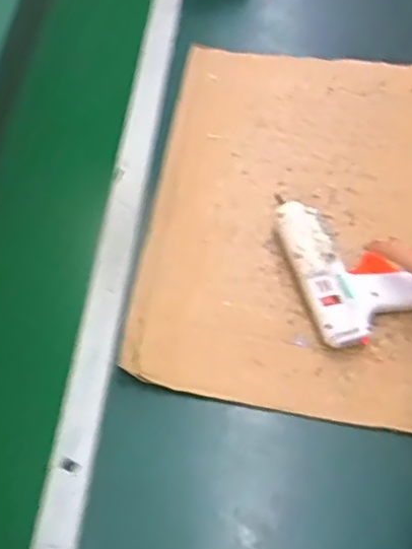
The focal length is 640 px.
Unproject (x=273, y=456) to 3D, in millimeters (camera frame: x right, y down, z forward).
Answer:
(64, 181, 653)

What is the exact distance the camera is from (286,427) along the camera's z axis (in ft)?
2.19

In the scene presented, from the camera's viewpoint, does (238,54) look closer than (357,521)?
No

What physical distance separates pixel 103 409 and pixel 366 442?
0.880 ft

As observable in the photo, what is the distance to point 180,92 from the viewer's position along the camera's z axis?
877mm

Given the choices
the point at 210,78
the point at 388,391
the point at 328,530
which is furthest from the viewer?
the point at 210,78

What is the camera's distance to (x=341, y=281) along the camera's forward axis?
0.71 m

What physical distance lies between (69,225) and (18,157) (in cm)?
16.6

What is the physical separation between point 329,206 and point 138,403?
12.96 inches

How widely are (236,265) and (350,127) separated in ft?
0.83

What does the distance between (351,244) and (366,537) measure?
31.6cm

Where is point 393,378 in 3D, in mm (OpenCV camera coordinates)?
(191, 108, 697)

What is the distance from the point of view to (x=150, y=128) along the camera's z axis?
0.88 meters

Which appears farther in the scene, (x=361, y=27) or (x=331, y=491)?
(x=361, y=27)

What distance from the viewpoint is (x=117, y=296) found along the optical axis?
2.451ft

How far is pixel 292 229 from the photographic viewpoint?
0.74 metres

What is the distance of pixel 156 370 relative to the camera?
67.9 cm

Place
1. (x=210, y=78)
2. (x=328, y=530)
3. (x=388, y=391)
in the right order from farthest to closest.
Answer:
1. (x=210, y=78)
2. (x=388, y=391)
3. (x=328, y=530)

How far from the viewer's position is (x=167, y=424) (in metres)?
0.69

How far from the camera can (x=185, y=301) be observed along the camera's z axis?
2.375ft

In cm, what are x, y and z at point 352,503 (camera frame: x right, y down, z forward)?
(13.6, 21.8, 63.5)

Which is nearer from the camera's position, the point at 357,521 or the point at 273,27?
the point at 357,521

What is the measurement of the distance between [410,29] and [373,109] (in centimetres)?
16.7
